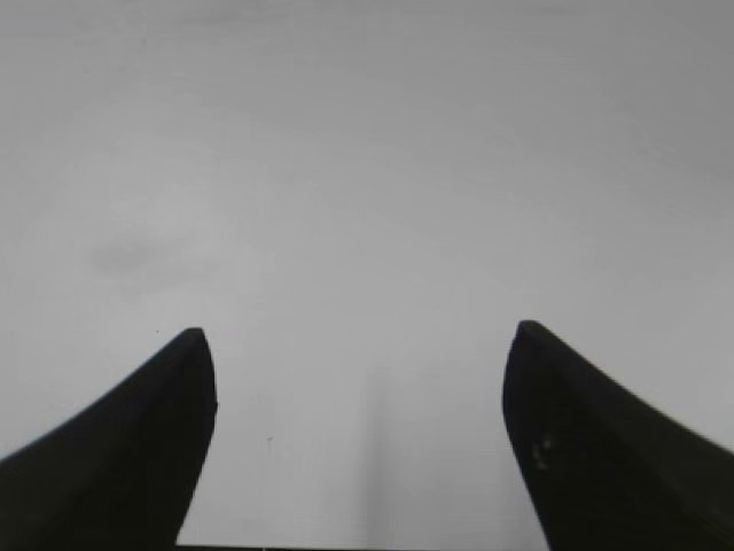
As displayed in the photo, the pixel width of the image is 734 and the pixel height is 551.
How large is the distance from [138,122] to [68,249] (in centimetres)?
7.7

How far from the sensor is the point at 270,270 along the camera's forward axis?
0.296m

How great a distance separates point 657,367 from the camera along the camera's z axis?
0.995 feet

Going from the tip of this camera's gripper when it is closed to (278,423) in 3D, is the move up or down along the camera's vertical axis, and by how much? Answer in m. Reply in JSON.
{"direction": "down", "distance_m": 0.058}

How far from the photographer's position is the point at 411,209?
1.020 ft

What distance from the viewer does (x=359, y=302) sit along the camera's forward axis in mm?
297

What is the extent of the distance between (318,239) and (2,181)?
0.544 feet

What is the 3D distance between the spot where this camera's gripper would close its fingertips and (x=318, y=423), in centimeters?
17.2

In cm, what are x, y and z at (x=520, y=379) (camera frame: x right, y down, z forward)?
(3.0, 2.5, 11.3)

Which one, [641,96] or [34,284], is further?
[641,96]

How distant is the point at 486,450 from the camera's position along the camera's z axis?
0.938 ft

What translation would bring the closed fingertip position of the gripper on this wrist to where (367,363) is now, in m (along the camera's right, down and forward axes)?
(0.000, 0.031, 0.169)

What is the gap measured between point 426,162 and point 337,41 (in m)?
0.088

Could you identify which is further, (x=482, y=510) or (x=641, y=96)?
(x=641, y=96)

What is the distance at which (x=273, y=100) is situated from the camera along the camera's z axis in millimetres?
318

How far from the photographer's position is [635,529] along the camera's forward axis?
0.071 metres

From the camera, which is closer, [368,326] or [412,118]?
[368,326]

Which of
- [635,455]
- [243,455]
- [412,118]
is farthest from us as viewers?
[412,118]

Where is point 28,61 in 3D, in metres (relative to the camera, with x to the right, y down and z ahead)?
(-0.187, -0.106, 0.310)

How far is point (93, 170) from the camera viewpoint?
300mm

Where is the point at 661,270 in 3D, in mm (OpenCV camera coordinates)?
(163, 9, 316)

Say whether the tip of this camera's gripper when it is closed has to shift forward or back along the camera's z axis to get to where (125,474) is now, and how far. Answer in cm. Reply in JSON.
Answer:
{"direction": "back", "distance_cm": 4.2}

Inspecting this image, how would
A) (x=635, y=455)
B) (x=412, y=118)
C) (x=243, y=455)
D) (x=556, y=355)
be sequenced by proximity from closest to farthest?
1. (x=635, y=455)
2. (x=556, y=355)
3. (x=243, y=455)
4. (x=412, y=118)

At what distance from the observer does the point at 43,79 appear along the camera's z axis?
30.9cm

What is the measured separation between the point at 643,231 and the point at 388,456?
0.621 ft

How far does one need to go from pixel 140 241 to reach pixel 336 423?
0.138m

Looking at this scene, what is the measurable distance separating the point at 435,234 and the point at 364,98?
0.089 m
